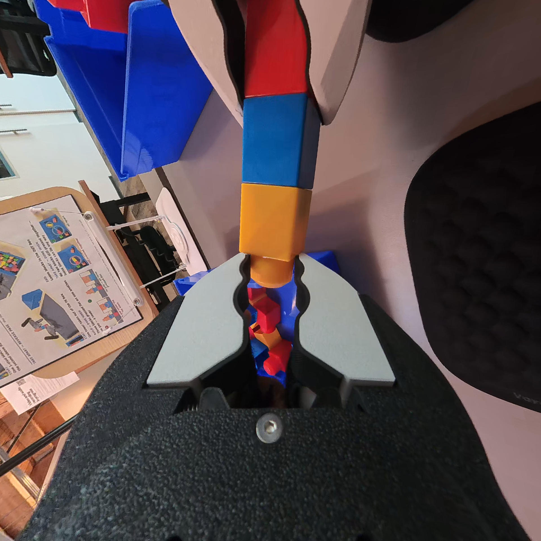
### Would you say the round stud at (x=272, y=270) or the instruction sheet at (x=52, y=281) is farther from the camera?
the instruction sheet

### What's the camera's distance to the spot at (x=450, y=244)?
5.6 inches

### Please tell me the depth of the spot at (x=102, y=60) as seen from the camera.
14.1 inches

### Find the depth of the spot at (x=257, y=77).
4.0 inches

